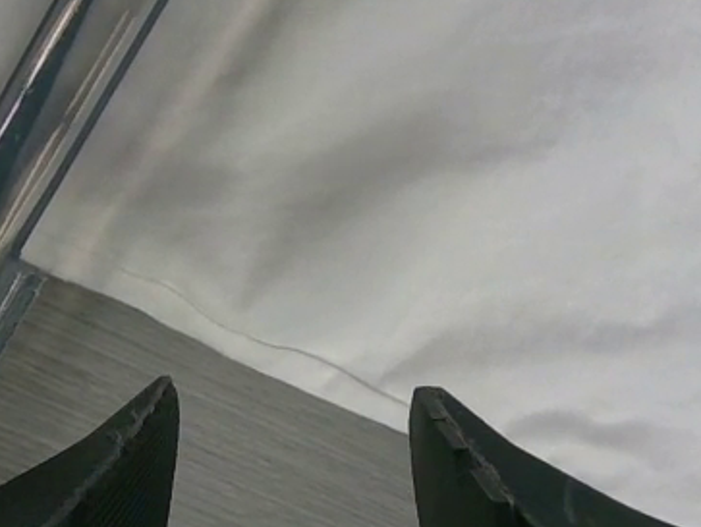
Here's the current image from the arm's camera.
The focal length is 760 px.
Estimate how far from the lens the spot at pixel (97, 344) is. (Unit: mm)
Answer:
224
Estimate the distance between the camera and the spot at pixel (551, 489). (Unit: mm)
Answer:
92
Is the spot at pixel (443, 207) in front of the spot at pixel (603, 471), as seen from the camera? Return a boolean.
Answer:
true
Tell me the distance from the camera to the spot at pixel (533, 209). (Unit: mm)
Answer:
237
What's the depth of the spot at pixel (626, 277) in this frame (mm)?
Answer:
251
